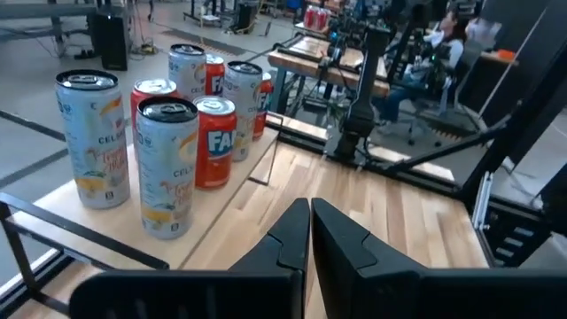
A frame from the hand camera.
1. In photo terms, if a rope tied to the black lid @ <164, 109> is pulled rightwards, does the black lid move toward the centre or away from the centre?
toward the centre
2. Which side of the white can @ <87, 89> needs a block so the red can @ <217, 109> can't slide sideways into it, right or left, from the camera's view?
right
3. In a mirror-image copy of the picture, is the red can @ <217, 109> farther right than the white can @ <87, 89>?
no
